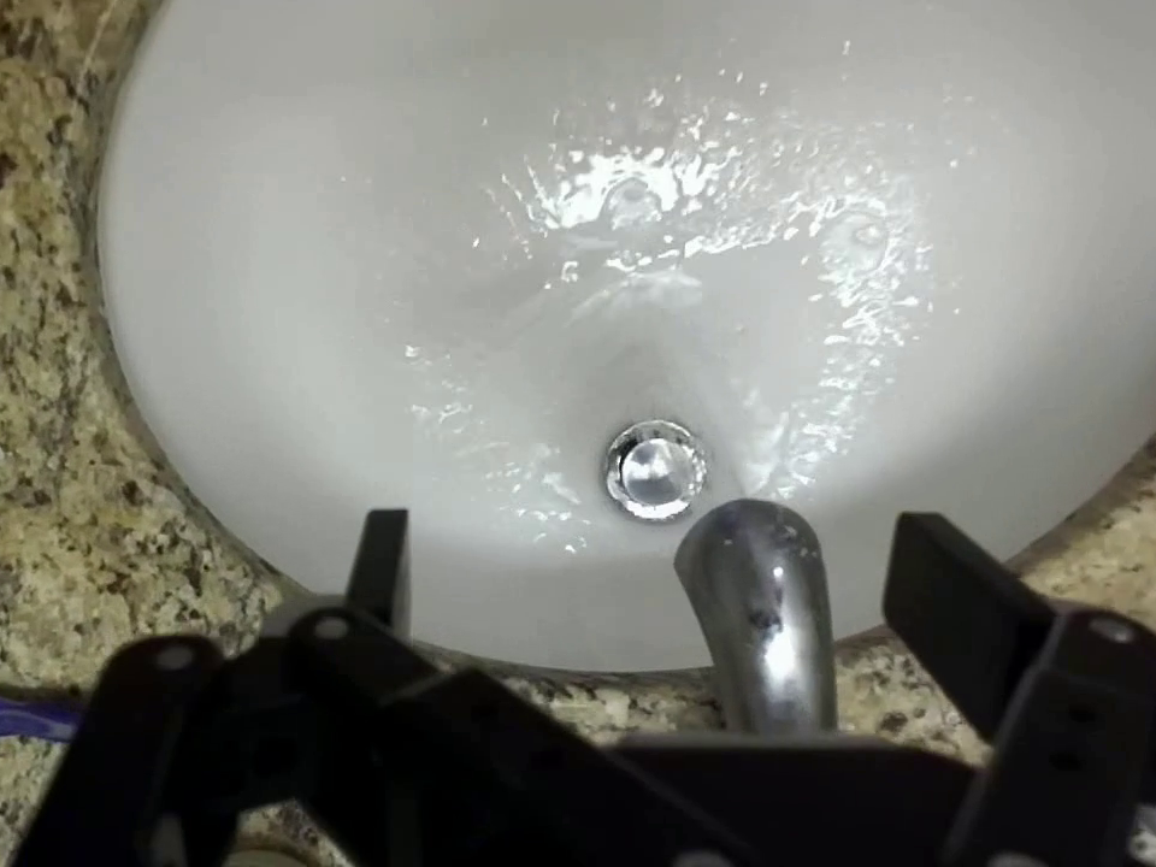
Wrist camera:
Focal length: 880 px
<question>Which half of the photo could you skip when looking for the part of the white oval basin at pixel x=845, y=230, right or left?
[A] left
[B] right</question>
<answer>A</answer>
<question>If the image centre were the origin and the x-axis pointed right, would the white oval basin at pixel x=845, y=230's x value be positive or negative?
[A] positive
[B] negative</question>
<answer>A</answer>
